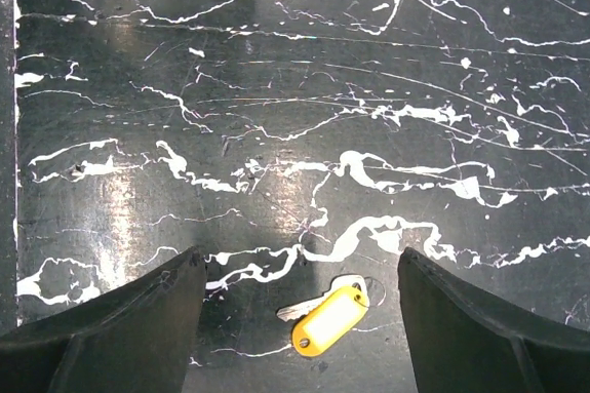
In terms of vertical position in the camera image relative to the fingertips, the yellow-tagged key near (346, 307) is further down.
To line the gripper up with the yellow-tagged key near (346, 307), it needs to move 1 in right.
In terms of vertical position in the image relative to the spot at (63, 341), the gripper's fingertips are further up.
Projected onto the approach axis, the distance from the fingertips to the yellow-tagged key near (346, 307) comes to 1 in.
